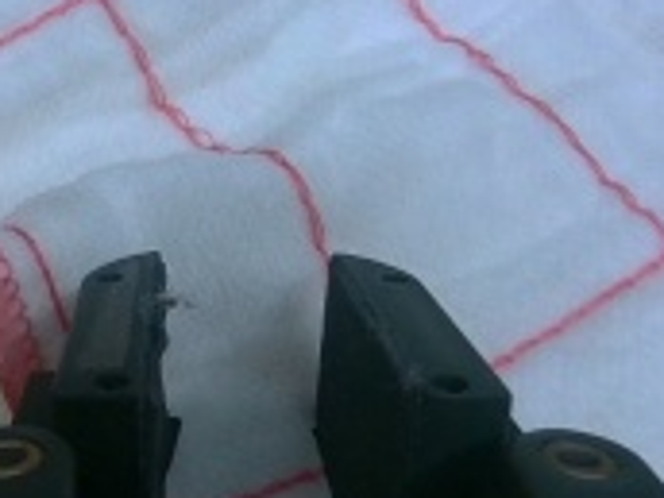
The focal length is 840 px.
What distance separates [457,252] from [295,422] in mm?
36

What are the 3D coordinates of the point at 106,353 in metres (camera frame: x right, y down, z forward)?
(-0.021, 0.010, 0.077)

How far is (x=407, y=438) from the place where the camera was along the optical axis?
0.245 ft

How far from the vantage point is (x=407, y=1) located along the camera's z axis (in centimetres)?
15.7

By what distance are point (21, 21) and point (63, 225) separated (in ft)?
0.175

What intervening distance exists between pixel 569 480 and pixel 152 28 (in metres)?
0.106

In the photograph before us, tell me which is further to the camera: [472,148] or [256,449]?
[472,148]

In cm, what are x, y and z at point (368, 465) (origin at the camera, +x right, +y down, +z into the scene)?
(0.3, 2.1, 8.3)

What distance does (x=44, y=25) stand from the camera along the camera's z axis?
14.0 centimetres

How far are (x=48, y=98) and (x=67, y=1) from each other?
22 mm

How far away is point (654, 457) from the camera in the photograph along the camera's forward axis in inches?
4.23

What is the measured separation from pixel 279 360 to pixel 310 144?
3.9 centimetres

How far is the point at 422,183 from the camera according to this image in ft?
0.418

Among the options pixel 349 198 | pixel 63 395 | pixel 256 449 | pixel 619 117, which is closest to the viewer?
pixel 63 395

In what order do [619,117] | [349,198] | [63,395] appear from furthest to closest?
[619,117]
[349,198]
[63,395]

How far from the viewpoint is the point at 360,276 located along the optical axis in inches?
3.76

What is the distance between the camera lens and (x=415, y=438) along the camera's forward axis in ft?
0.243

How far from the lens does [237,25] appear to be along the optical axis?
0.145 m

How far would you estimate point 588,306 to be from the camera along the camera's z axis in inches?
4.66

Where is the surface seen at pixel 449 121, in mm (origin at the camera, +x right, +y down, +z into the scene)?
(17, -19, 137)

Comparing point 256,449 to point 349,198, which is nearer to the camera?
point 256,449
